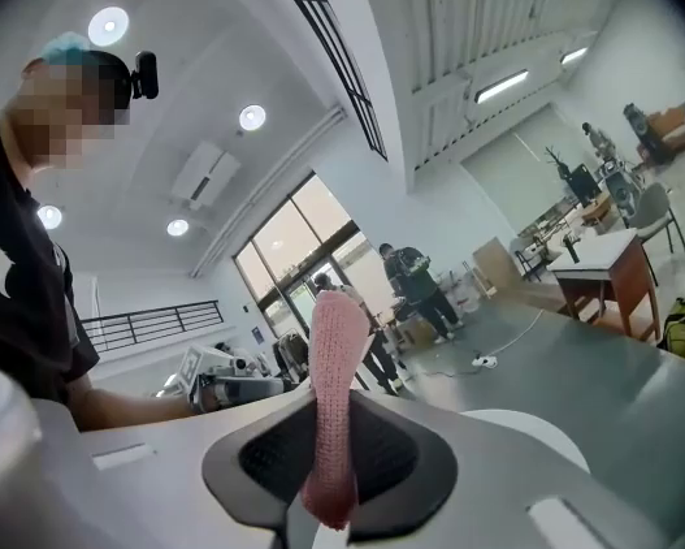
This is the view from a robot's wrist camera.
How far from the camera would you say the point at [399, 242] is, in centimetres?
396cm.
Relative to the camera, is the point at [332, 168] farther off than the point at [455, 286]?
Yes.
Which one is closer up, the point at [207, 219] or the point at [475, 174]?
The point at [475, 174].
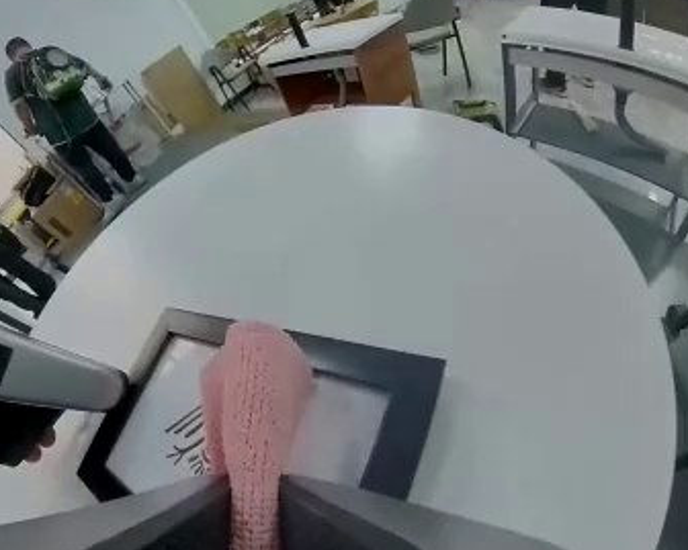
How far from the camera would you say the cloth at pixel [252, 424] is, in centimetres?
8cm.
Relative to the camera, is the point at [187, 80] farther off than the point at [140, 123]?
Yes.
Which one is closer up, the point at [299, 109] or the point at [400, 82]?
The point at [400, 82].
